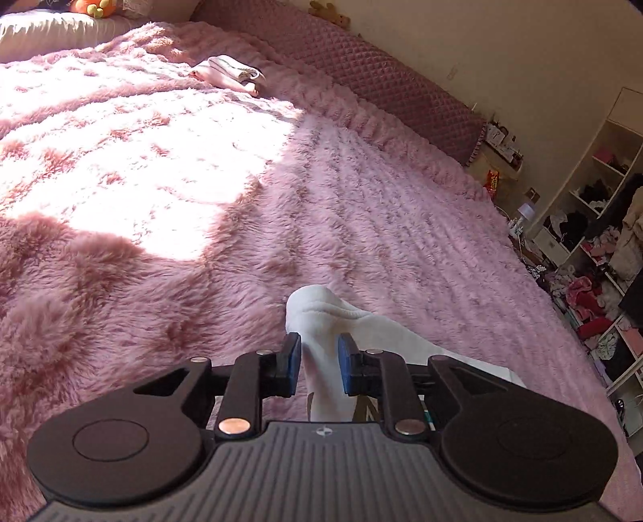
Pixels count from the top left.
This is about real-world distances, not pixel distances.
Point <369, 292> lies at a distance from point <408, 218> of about 35.2 centimetres.
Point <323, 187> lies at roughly 49.7 centimetres from the camera.
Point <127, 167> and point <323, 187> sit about 31.8 centimetres from each other.
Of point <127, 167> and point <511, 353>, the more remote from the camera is point <511, 353>.
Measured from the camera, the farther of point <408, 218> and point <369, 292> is point <408, 218>.
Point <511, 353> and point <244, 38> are 194.5 centimetres apart.
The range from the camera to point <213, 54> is 106.8 centimetres.
